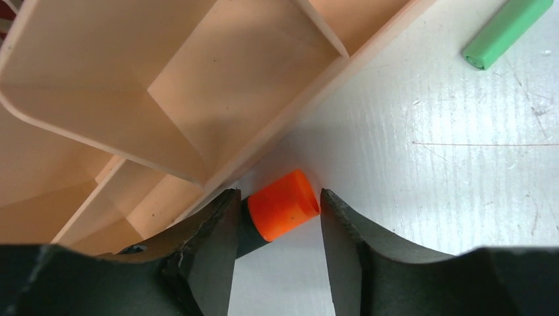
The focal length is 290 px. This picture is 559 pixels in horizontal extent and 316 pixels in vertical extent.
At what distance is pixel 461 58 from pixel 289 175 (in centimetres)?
9.4

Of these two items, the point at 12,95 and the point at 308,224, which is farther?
the point at 308,224

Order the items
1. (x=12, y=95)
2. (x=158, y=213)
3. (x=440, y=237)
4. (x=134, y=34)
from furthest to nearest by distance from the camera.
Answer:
(x=158, y=213) → (x=440, y=237) → (x=134, y=34) → (x=12, y=95)

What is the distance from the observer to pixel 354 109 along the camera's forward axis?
5.52 inches

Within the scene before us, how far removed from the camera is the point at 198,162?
0.446ft

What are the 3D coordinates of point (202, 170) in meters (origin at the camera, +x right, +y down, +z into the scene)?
(-0.038, 0.005, 0.135)

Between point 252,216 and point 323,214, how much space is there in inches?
1.44

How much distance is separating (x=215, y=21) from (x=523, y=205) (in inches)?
6.33

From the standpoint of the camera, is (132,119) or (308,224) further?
(308,224)

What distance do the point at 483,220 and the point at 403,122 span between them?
5.9 centimetres

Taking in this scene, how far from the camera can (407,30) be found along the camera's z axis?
0.415 ft

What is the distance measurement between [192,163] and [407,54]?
11.0 centimetres

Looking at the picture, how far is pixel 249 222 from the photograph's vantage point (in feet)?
0.487

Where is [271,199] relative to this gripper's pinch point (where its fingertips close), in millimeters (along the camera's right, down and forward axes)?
(-4, 1, -6)

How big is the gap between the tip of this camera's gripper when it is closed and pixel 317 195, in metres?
0.020

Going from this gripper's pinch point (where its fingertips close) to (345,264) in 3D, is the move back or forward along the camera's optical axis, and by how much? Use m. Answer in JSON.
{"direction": "back", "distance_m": 0.055}

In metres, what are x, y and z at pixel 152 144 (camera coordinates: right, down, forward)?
(-0.054, -0.007, 0.118)

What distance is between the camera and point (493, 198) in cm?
13.0

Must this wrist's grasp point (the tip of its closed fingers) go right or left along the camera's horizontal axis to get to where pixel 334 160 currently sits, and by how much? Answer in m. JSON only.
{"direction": "right", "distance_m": 0.028}

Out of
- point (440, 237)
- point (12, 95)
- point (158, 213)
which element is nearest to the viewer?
point (12, 95)

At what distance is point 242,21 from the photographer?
0.125 m

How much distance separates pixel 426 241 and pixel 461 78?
79 mm

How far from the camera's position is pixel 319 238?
16.0 cm

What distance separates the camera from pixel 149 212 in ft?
0.568

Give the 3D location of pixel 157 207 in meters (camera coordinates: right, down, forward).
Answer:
(-0.076, 0.028, 0.171)

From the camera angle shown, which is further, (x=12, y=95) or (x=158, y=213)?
(x=158, y=213)

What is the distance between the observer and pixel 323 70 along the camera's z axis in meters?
0.105
